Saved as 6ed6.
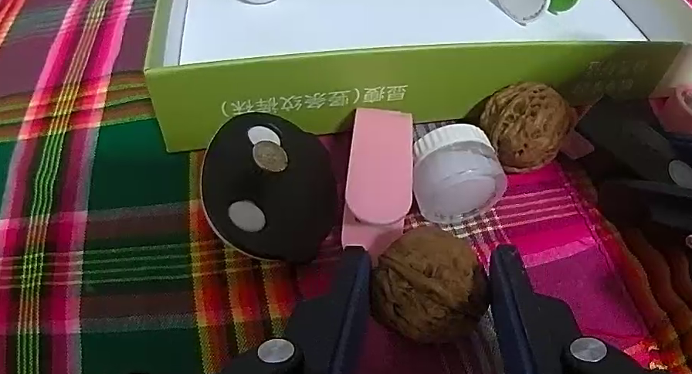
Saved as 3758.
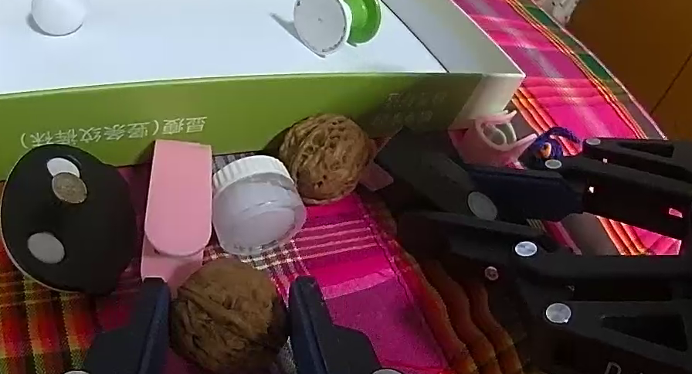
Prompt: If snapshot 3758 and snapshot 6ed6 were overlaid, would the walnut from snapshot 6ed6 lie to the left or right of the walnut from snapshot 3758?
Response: right

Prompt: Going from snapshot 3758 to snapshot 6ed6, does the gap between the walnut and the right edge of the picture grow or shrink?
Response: shrink

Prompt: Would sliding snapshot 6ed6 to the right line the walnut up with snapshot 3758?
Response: no

